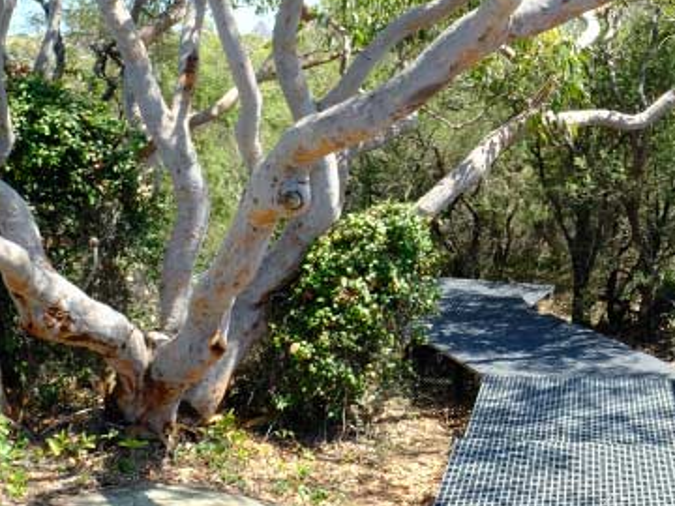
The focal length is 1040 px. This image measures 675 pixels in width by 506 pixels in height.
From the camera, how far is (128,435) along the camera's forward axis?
646 centimetres

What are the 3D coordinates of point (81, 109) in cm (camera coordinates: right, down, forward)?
(-161, -91, 692)

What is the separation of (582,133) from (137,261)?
459 centimetres

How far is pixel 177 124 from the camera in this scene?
20.8 feet

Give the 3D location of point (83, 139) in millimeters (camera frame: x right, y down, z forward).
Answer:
(-1590, -720, 6884)

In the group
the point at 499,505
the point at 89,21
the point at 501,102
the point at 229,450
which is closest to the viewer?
the point at 499,505

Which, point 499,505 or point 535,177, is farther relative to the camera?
point 535,177

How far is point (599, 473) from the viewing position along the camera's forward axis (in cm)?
581

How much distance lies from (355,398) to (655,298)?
4202mm

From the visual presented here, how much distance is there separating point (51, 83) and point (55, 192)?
799 millimetres

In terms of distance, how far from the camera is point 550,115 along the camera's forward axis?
7230mm

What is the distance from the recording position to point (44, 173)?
6.83 metres

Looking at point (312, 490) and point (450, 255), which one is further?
point (450, 255)

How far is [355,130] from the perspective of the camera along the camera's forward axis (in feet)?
15.1

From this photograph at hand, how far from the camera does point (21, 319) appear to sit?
5677 mm

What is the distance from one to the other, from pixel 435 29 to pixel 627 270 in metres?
3.48

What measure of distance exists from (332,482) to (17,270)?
235 centimetres

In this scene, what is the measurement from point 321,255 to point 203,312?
1.30m

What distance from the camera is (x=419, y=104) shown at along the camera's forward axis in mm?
4545

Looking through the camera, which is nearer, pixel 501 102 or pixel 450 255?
pixel 501 102

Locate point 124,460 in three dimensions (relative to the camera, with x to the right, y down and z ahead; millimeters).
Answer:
(-1208, 1192, 6246)

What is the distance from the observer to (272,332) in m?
7.05

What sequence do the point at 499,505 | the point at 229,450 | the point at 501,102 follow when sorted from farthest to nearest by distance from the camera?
the point at 501,102 → the point at 229,450 → the point at 499,505
